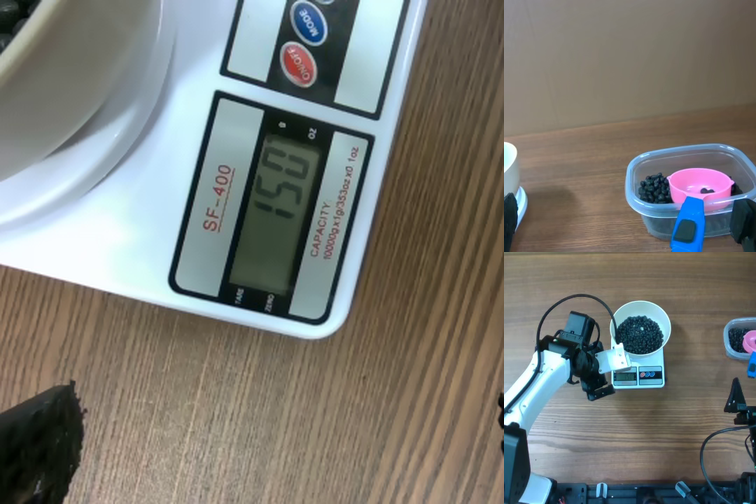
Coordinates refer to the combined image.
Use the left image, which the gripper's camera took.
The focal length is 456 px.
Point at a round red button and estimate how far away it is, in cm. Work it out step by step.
Pixel: (298, 63)
Opposite edges: (282, 48), (315, 80)
Apparent size = √((315 - 282)² + (80 - 48)²) = 46 px
Real size ≈ 1.5 cm
Depth = focal length × real size / apparent size = 456 × 1.5 / 46 = 14.9 cm
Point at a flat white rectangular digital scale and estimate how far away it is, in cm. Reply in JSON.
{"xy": [134, 239], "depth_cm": 15.0}
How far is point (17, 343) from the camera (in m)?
0.174
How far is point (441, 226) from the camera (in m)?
0.172
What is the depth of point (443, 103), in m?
0.170
